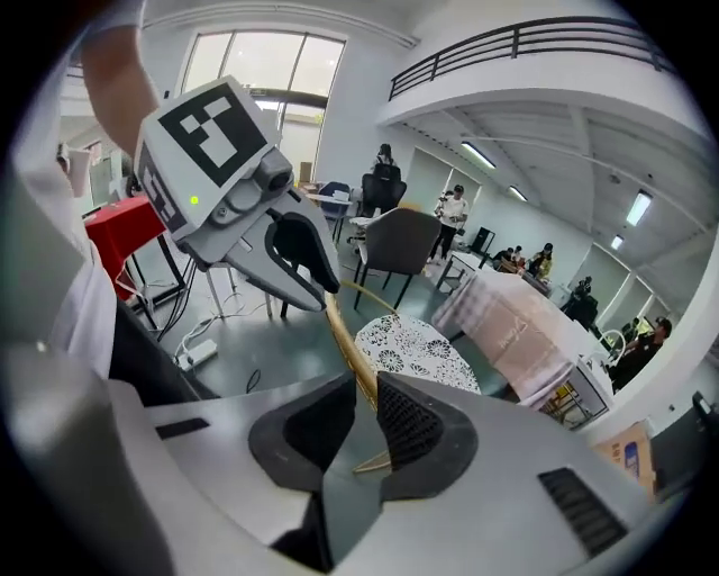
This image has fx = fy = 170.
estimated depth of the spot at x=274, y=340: 0.92m
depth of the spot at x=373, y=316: 1.29m
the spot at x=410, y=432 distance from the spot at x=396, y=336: 0.49m
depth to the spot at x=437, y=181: 4.18m
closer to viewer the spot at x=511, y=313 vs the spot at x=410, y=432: the spot at x=410, y=432
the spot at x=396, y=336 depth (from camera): 0.53m
